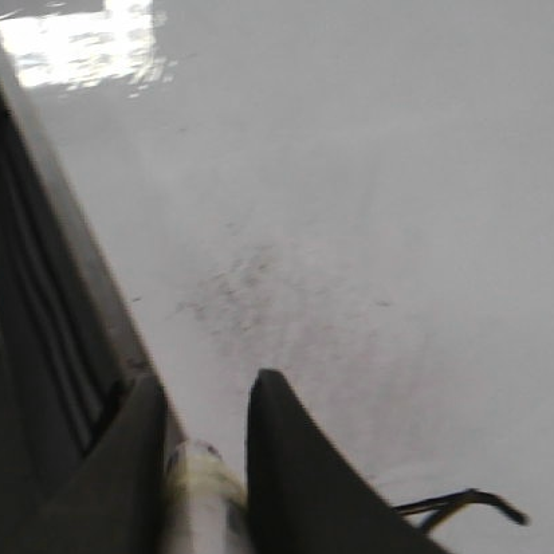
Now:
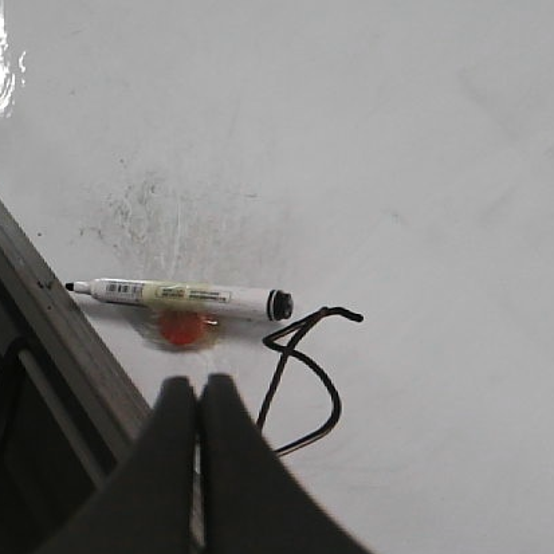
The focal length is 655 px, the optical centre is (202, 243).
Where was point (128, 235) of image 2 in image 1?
[231, 323]
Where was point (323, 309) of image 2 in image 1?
[471, 491]
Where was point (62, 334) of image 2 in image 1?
hidden
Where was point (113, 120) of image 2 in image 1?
[227, 168]
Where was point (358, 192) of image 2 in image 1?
[535, 326]
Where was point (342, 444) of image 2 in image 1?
out of view
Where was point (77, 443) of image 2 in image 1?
hidden
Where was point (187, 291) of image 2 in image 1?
hidden
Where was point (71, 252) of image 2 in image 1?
[167, 332]
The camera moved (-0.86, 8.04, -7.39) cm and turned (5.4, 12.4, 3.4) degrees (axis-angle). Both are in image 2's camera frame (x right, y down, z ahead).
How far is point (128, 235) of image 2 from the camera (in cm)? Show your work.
Match in image 1: (231, 323)
Lens distortion: small
With the camera's turn undone = (231, 323) rotated by (-5.4, -12.4, -3.4) degrees = (94, 391)
Shift in y = 391 − 235 = 156 px
Pixels from centre = 391 − 243 = 148 px
Depth = (focal length × move down − pixels from centre × move ahead) ÷ shift = (655 × 8.04 − 148 × (-7.39)) ÷ 156 = (5266.2 − (-1093.72)) ÷ 156 = 6359.92 ÷ 156 = 40.8 cm
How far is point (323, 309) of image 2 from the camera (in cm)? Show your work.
Match in image 1: (471, 491)
Lens distortion: small
With the camera's turn undone = (471, 491) rotated by (-5.4, -12.4, -3.4) degrees = (339, 533)
Shift in y = 533 − 309 = 224 px
Pixels from centre = 533 − 243 = 290 px
Depth = (focal length × move down − pixels from centre × move ahead) ÷ shift = (655 × 8.04 − 290 × (-7.39)) ÷ 224 = (5266.2 − (-2143.1)) ÷ 224 = 7409.3 ÷ 224 = 33.1 cm
